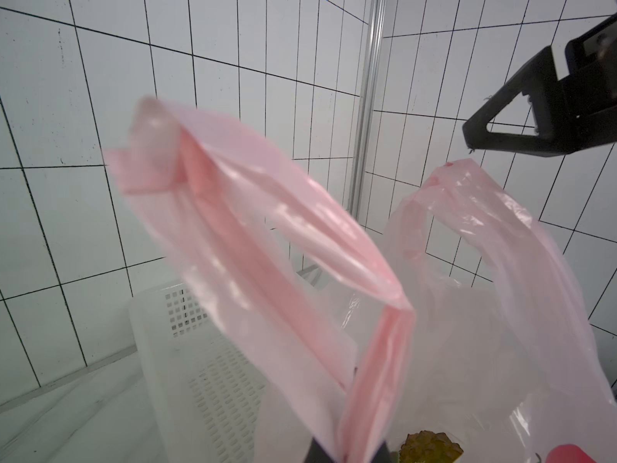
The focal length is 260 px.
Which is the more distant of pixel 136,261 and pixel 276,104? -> Pixel 276,104 is deeper.
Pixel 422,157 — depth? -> I'd say 25.4 inches.
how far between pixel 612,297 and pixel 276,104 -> Around 29.6 inches.
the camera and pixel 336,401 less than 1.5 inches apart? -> no
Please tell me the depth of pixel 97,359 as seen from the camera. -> About 19.1 inches from the camera.
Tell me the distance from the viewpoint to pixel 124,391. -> Its depth is about 16.5 inches.
